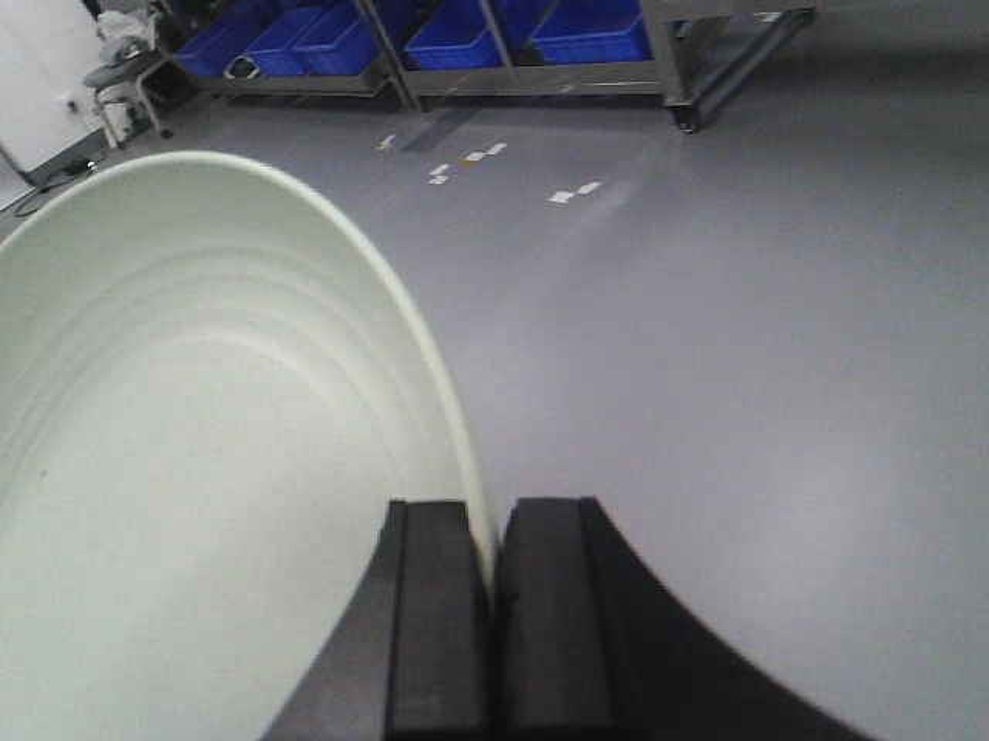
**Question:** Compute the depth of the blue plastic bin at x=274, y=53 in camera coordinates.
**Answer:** Roughly 3368 mm from the viewpoint.

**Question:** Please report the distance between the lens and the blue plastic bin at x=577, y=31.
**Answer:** Roughly 2486 mm from the viewpoint.

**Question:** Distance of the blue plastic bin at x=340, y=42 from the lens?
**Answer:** Somewhere near 3017 mm.

